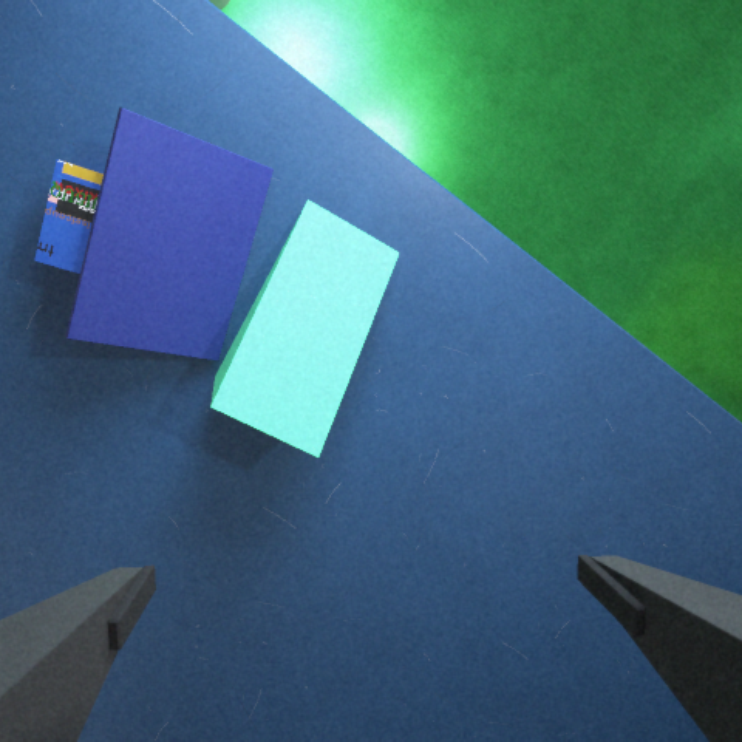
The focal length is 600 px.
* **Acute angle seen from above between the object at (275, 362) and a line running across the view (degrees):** 60°
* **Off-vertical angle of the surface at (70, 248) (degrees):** 90°
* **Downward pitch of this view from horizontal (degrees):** 71°
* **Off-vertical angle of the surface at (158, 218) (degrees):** 62°
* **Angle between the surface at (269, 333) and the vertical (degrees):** 62°
